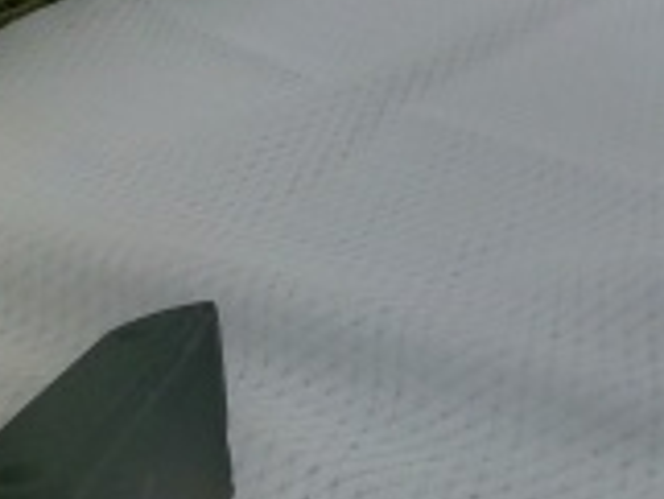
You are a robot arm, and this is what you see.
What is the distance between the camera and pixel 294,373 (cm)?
Roughly 24.4 centimeters.
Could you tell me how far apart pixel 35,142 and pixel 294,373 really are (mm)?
174 millimeters
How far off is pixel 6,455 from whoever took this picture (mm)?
Estimated at 76 millimeters.
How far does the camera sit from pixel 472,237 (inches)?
Roughly 10.9 inches.
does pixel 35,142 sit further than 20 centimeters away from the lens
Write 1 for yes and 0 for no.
1
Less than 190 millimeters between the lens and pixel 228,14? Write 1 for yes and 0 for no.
0
